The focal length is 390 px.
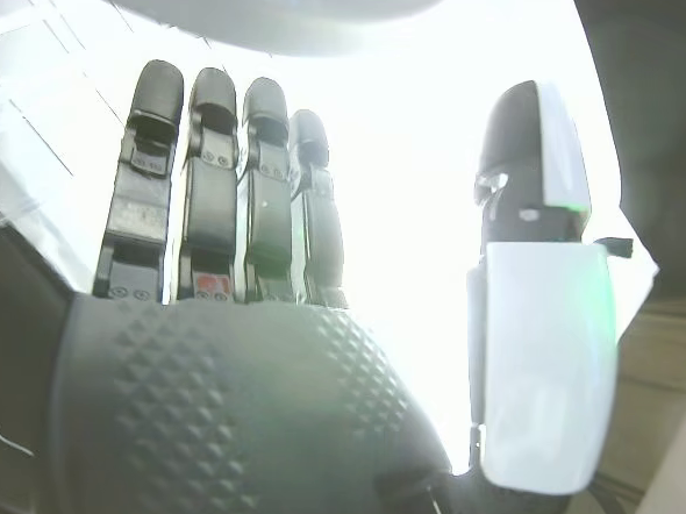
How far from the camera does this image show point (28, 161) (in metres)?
0.379

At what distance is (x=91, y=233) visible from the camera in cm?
41.0

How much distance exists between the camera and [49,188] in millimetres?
390

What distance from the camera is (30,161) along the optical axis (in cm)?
38.0
